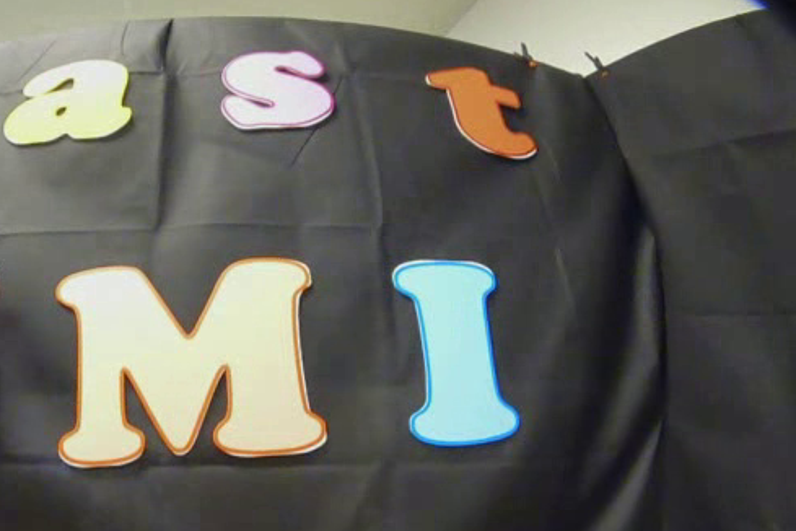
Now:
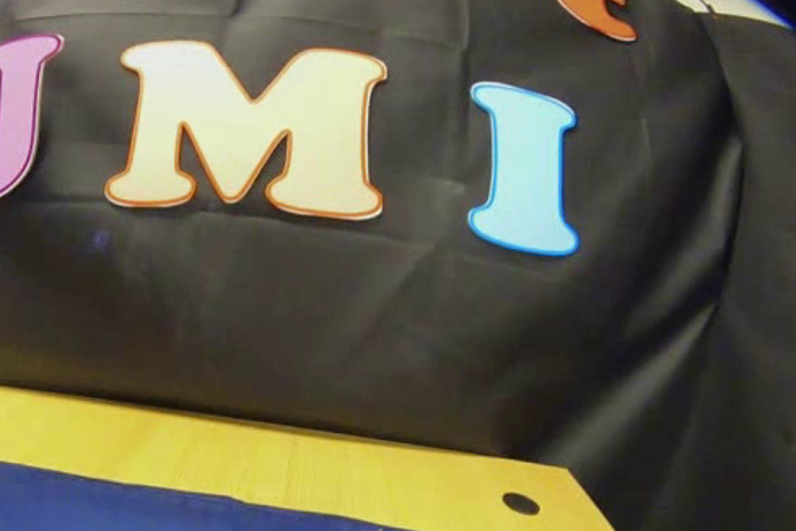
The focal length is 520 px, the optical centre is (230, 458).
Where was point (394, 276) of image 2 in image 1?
[349, 502]
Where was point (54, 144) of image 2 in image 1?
[3, 396]
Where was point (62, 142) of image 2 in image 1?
[11, 394]
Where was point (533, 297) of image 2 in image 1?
[486, 487]
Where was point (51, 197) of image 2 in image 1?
[7, 458]
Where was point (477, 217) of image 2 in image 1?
[418, 422]
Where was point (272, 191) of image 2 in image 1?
[219, 436]
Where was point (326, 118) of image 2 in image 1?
[259, 343]
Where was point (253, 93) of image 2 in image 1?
[186, 326]
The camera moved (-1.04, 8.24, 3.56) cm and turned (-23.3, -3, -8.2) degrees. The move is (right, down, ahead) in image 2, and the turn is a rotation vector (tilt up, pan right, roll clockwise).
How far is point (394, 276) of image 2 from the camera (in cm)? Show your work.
Match in image 1: (349, 502)
Lens distortion: too large to triangulate
Estimated depth ≈ 61.6 cm
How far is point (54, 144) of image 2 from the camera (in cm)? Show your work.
Match in image 1: (3, 396)
Lens distortion: too large to triangulate
Estimated depth ≈ 54.8 cm
